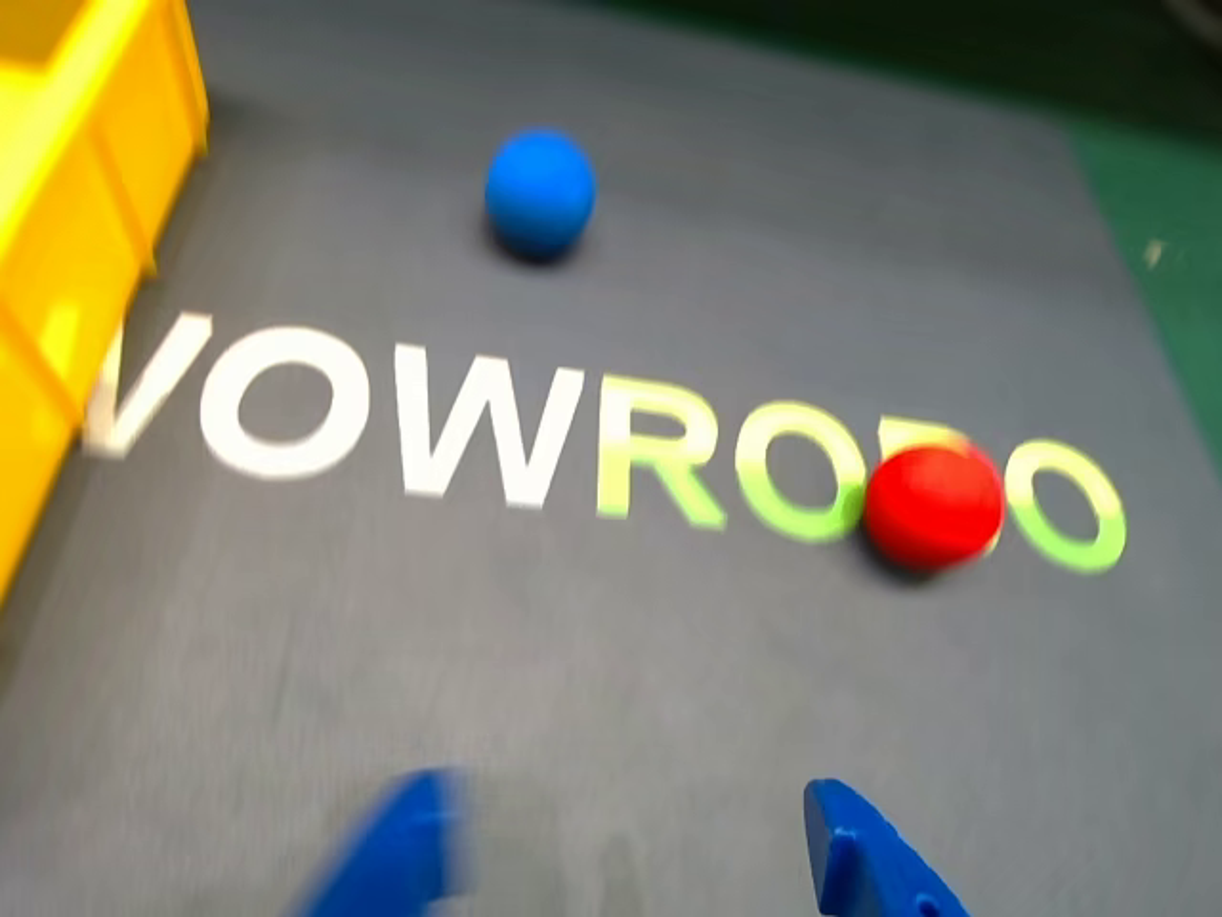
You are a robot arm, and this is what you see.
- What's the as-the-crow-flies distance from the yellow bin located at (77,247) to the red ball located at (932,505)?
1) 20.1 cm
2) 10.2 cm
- 1) 20.1 cm
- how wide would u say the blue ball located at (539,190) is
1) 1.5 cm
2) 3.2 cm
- 2) 3.2 cm
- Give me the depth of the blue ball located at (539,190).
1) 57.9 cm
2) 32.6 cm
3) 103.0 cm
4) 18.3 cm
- 4) 18.3 cm
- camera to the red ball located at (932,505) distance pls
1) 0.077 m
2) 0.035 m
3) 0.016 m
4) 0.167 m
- 4) 0.167 m
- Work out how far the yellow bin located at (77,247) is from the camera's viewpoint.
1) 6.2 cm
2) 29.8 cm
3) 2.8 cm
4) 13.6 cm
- 4) 13.6 cm
